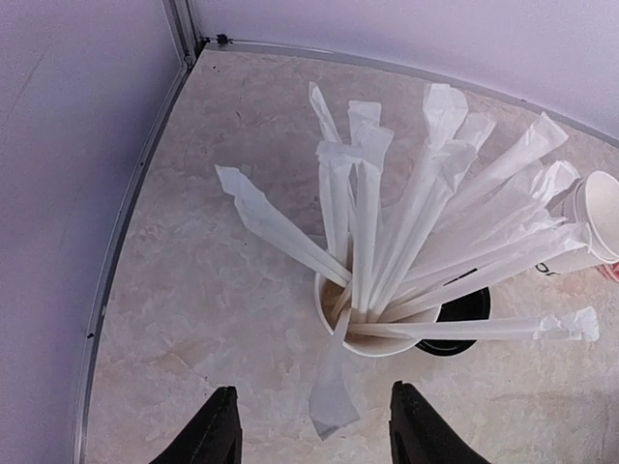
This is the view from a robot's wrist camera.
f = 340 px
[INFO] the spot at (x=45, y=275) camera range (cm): 25.9
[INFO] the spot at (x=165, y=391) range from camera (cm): 28.6
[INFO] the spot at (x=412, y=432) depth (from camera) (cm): 7.4
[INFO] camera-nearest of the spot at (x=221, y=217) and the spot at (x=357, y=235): spot at (x=357, y=235)
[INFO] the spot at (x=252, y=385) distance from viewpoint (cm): 29.4
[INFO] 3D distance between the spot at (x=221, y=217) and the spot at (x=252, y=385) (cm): 17.1
